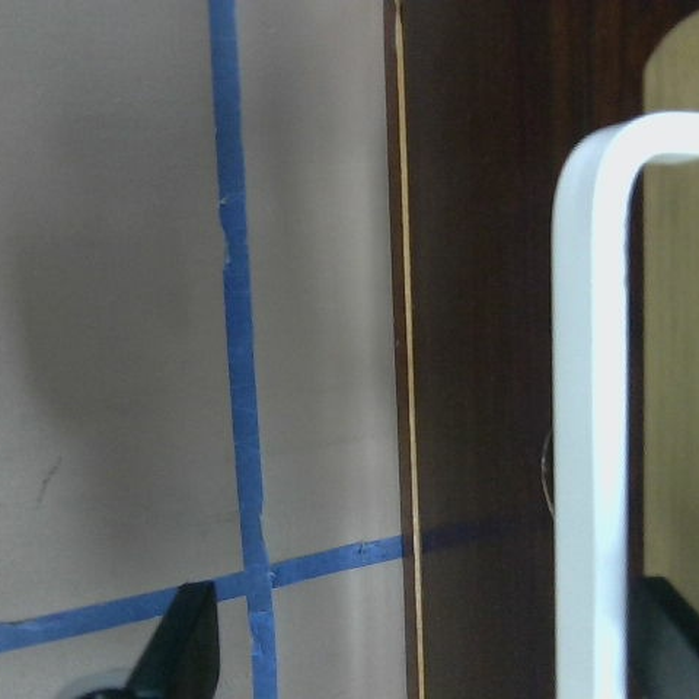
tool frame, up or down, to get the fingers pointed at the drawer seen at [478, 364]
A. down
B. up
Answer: B
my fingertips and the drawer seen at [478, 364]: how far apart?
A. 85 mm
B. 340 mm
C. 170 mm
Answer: A
